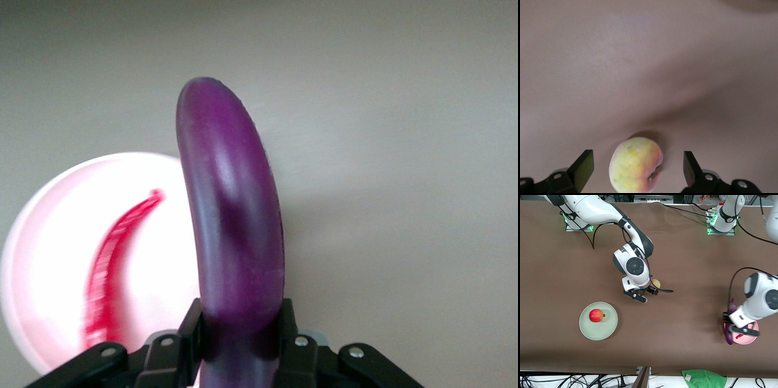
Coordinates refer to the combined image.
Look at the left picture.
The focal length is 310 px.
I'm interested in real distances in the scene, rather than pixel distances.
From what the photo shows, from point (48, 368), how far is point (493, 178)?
1.303 ft

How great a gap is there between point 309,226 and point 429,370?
0.164m

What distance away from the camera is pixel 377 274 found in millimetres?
269

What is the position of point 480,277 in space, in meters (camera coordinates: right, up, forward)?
(0.190, -0.070, 0.270)

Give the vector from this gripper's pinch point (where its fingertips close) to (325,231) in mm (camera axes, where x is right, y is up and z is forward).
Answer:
(64, 33, 104)

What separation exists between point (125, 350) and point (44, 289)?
0.633 feet

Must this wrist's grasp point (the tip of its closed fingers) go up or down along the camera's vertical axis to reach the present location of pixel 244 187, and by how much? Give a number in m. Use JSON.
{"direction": "up", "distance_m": 0.066}

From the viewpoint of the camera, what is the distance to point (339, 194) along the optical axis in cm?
26.8

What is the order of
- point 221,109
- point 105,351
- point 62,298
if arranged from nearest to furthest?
point 105,351
point 221,109
point 62,298

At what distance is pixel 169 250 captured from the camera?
260mm

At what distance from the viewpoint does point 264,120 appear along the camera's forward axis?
0.267m

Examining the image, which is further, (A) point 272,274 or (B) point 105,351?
(A) point 272,274

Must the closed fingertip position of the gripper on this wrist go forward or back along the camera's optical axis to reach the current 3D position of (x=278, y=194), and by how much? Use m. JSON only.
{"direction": "forward", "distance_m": 0.103}

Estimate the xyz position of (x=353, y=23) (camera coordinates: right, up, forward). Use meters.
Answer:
(0.078, 0.149, 0.266)

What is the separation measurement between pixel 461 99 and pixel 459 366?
0.232 m

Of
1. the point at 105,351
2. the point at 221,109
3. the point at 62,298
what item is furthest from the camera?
the point at 62,298

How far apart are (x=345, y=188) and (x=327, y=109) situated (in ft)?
0.229

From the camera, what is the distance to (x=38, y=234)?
249 mm

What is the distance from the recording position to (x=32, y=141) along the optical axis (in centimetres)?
26.4

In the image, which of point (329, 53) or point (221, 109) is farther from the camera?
point (329, 53)

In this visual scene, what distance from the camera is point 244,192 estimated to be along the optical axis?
12.0 centimetres

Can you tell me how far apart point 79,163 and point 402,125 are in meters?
0.277

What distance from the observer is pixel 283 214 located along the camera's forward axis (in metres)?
0.267

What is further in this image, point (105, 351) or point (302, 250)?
point (302, 250)

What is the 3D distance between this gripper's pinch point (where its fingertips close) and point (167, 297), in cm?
12.0

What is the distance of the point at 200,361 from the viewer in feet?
0.463

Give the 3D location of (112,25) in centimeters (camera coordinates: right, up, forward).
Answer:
(-12.8, 14.8, 26.5)
